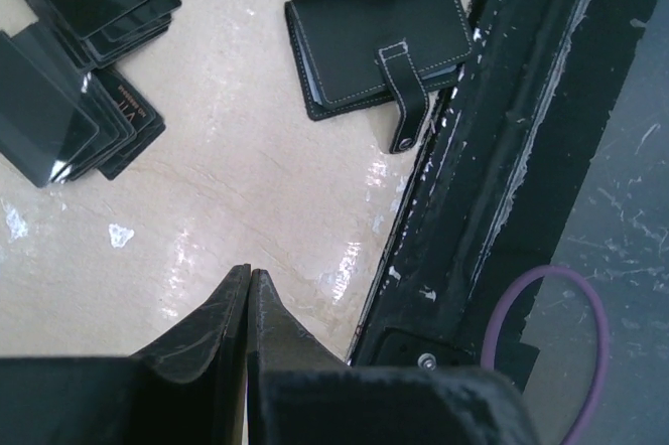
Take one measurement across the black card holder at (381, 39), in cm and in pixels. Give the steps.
Actual span: about 11.2 cm
Edge pixels: (302, 85), (470, 43)
Apparent span = sqrt((470 - 302)^2 + (85 - 43)^2) = 173 px
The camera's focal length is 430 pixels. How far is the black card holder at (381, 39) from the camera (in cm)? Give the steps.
Distance = focal length * actual span / apparent span = 430 * 11.2 / 173 = 27.8 cm
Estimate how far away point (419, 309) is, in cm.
31.1
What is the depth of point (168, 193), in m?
0.295
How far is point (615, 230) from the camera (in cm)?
30.7
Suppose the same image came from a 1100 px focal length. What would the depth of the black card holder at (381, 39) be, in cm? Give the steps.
Distance = focal length * actual span / apparent span = 1100 * 11.2 / 173 = 71.2 cm
